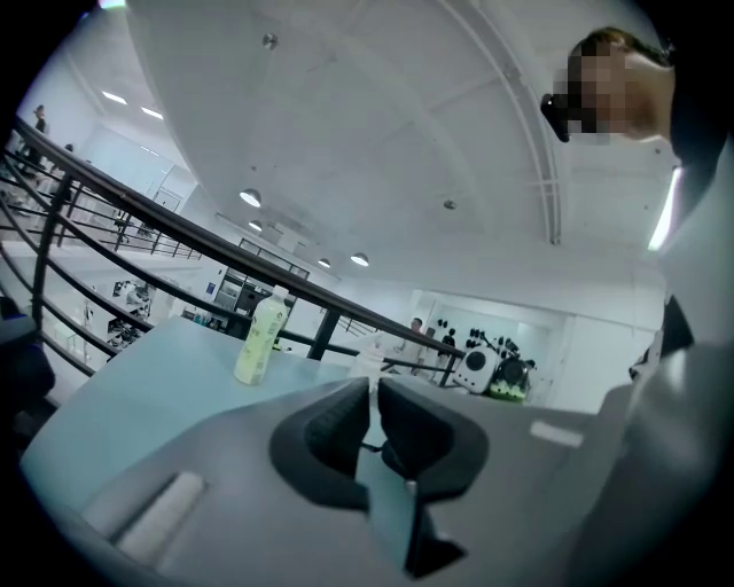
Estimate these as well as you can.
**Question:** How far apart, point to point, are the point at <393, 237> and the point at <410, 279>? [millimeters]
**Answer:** Approximately 1313 mm.

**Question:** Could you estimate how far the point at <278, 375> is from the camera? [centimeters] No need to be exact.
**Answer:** 39 cm or so.

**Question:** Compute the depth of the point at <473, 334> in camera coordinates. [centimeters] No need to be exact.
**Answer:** About 461 cm.

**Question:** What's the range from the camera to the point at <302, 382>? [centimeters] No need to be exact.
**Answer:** It's 42 cm away.

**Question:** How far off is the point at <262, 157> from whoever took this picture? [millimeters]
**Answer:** Close to 2842 mm.

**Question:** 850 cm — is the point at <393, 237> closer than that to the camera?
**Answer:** yes

